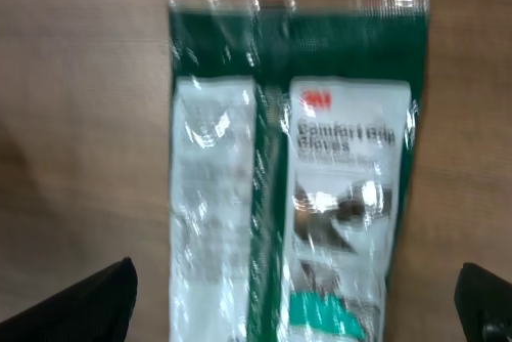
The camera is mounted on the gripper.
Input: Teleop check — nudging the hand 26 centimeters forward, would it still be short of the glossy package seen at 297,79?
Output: no
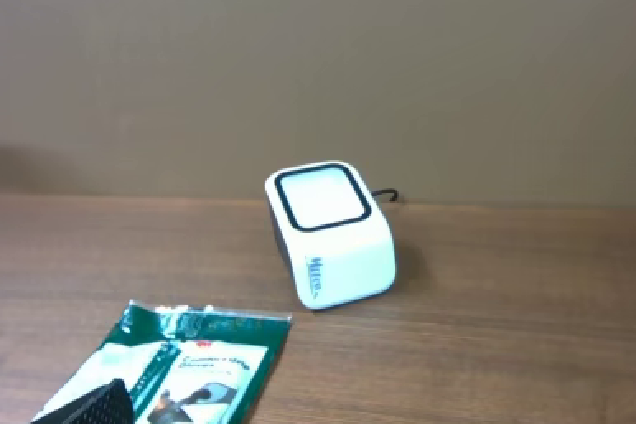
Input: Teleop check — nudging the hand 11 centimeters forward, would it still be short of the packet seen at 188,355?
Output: yes
